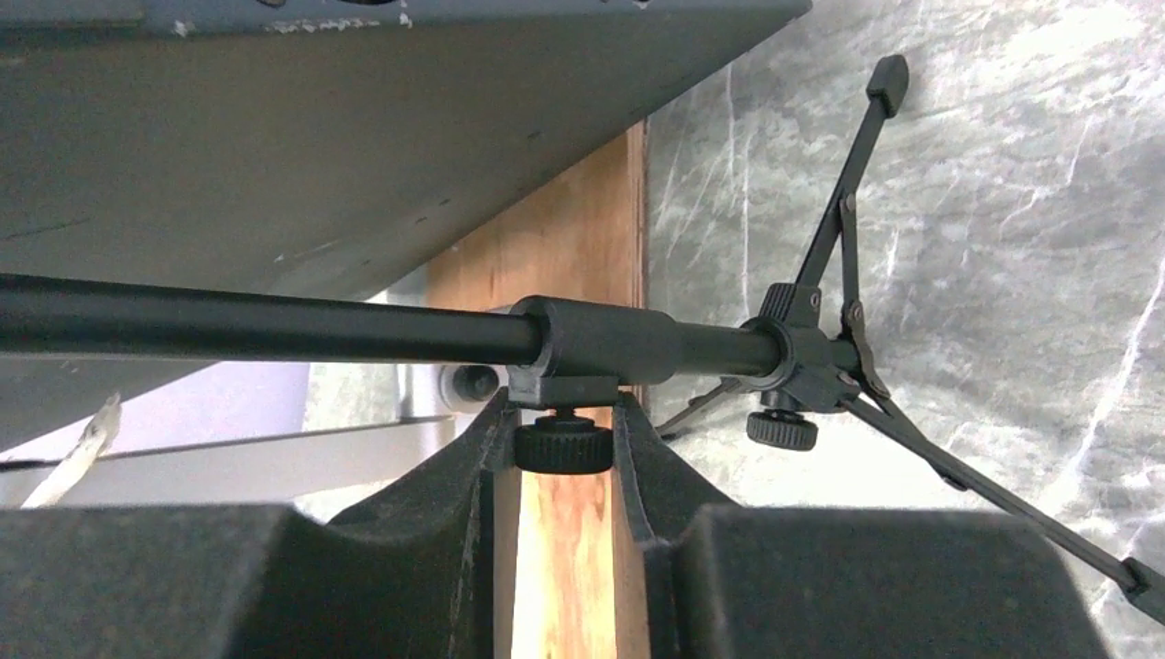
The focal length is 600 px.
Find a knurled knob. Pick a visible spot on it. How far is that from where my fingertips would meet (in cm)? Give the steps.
Where the fingertips would meet: at (570, 401), depth ≈ 14.9 cm
Knurled knob: at (563, 445), depth ≈ 11.9 cm
Forward = object depth - fingertip depth = 11.9 - 14.9 = -3.0 cm
Right of the fingertips ≈ 0.0 cm
Down from the fingertips ≈ 0.5 cm
Distance = √(forward² + right² + down²) = √((-3.0)² + 0.0² + 0.5²) = 3.0 cm
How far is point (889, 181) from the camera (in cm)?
22.7
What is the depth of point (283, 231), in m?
0.185
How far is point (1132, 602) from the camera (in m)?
0.166
